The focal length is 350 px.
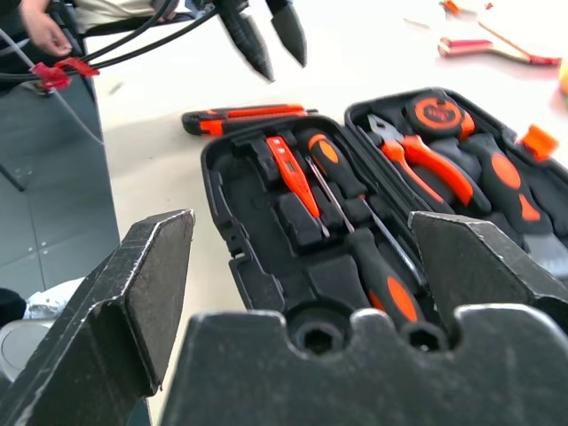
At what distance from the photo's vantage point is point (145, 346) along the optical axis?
0.206 feet

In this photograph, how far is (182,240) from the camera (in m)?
0.093

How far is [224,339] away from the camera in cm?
4.7

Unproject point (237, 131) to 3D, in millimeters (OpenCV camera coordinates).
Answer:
(-40, -75, 328)

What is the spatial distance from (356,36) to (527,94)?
23.0cm

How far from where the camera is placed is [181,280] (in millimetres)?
89

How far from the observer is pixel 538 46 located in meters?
0.439

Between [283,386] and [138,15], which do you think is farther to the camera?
[138,15]

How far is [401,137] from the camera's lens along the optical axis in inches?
12.97

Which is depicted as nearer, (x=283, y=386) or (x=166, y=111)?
(x=283, y=386)

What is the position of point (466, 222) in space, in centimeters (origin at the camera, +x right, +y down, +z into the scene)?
(4.0, 0.2, 7.6)

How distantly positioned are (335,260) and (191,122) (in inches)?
8.49

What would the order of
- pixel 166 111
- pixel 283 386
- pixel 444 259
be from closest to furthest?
pixel 283 386
pixel 444 259
pixel 166 111

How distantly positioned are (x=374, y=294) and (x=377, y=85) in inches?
10.42

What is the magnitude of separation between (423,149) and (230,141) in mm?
174

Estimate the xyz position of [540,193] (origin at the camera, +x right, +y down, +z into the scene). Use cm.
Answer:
(20.5, -1.5, 27.6)

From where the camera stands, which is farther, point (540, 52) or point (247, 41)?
point (540, 52)

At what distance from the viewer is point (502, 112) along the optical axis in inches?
14.16

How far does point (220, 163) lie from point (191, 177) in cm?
3.1

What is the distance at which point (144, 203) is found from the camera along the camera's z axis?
0.309 metres

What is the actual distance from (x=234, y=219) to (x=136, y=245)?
20.0 centimetres

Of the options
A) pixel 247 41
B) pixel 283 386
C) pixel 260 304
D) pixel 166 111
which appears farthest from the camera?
pixel 166 111

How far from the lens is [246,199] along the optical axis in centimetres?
29.6
